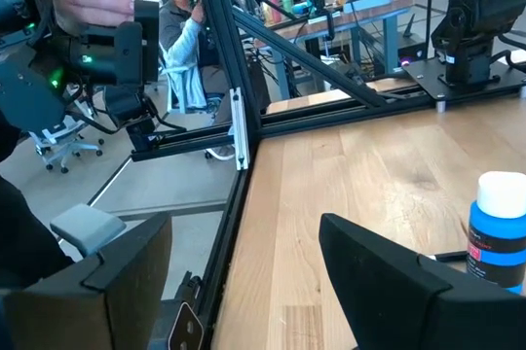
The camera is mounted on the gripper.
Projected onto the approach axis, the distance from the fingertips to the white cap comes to 4 inches.
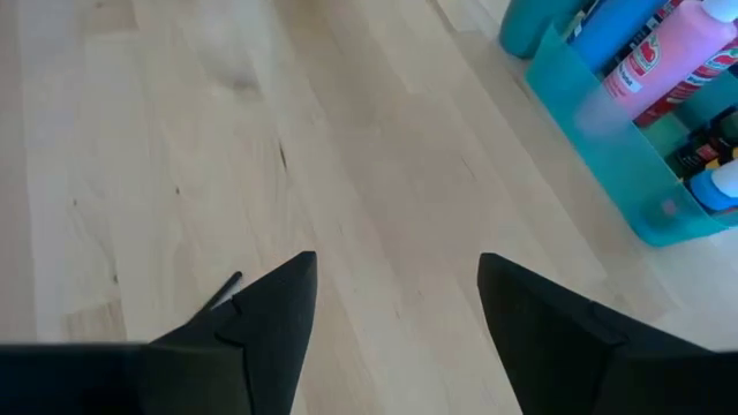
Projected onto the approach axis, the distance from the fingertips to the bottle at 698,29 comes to 9 inches.
